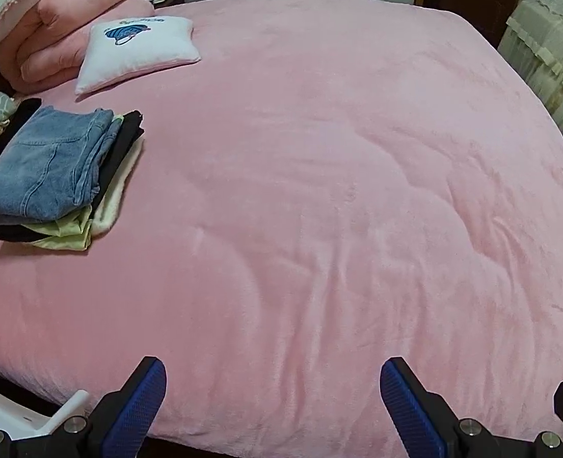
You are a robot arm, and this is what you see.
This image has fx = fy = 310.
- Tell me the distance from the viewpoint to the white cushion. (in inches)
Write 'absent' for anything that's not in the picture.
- 30.3 in
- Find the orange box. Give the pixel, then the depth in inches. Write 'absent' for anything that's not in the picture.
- absent
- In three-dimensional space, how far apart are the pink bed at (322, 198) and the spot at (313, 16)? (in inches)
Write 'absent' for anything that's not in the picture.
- 36.9 in
